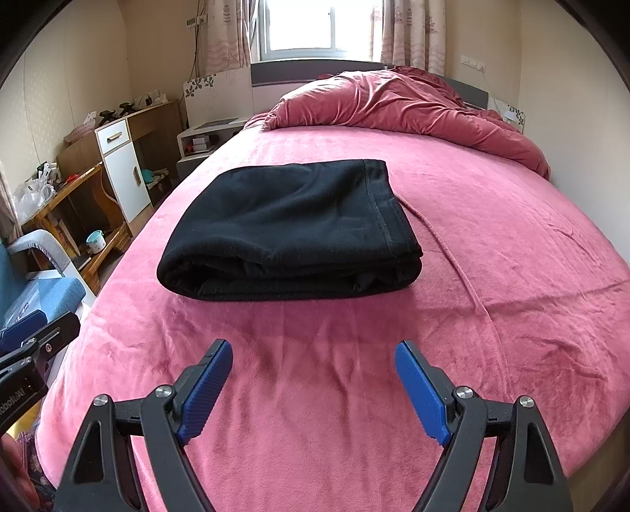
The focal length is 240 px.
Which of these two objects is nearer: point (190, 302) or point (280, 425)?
point (280, 425)

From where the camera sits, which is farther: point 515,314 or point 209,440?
point 515,314

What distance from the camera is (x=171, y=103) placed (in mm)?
1338

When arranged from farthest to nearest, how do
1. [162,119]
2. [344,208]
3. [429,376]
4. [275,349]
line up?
[162,119] > [344,208] > [275,349] > [429,376]

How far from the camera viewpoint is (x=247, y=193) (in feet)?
1.012

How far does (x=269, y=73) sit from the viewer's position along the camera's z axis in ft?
4.031

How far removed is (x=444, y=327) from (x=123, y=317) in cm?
39.9

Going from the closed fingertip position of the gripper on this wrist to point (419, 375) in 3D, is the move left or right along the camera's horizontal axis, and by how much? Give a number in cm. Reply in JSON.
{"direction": "right", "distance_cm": 4.2}

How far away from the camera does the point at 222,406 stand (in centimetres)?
18.5

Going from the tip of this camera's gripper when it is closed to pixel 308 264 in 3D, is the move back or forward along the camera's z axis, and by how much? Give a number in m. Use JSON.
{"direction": "forward", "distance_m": 0.095}

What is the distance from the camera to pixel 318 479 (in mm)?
141

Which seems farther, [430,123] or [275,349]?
[430,123]

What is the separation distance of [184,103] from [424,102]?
1729mm

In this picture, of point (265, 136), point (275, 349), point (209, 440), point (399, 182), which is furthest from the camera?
point (265, 136)

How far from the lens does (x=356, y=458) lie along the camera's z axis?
0.153 m

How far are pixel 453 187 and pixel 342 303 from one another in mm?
442

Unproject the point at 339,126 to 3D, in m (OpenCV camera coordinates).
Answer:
(0.116, -0.646, 0.916)

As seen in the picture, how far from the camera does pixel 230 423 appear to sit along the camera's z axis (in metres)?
0.174

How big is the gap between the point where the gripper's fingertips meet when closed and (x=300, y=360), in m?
0.103

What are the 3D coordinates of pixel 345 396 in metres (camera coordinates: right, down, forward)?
(0.028, 0.109, 0.195)

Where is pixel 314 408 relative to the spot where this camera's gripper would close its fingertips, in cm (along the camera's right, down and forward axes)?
(0.0, 8.0, 5.8)

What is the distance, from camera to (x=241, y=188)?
1.031 feet

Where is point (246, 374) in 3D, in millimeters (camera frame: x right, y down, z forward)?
(-63, 95, 209)

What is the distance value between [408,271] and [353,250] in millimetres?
72

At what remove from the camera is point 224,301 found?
26.3 cm

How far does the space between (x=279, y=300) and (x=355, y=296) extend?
83 millimetres

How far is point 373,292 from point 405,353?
0.156 m
